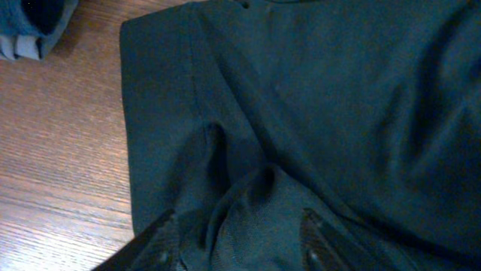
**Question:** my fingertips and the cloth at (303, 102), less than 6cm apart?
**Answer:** nope

